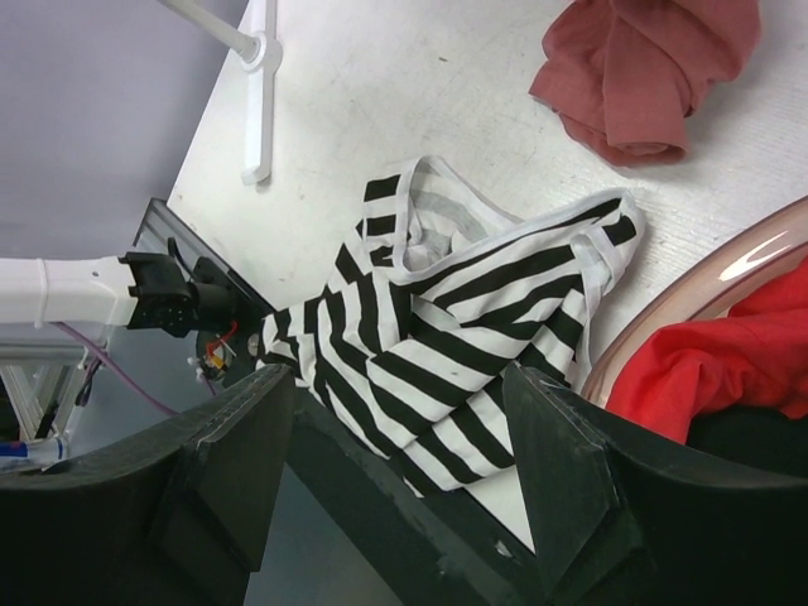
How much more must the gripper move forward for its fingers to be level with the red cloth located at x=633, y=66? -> Looks like 269 mm.
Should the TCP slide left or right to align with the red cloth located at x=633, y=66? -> Hmm, right.
